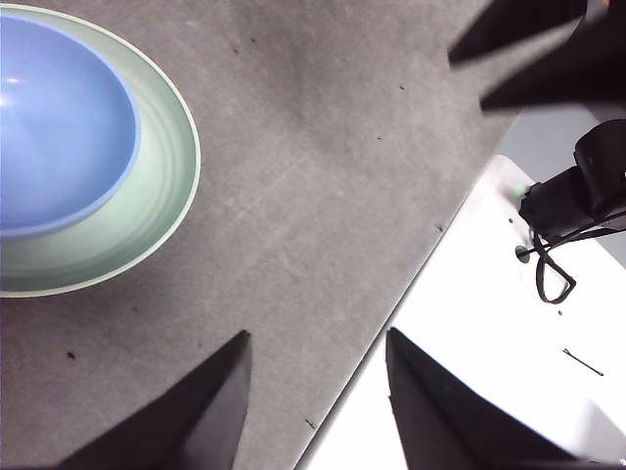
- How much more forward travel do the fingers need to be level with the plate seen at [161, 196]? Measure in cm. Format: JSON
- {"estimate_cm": 19.3}
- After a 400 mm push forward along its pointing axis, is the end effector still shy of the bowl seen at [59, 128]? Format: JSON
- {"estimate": false}
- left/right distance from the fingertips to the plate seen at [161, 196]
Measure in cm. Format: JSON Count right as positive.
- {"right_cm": -11.1}
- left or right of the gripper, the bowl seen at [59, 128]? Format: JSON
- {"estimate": "left"}
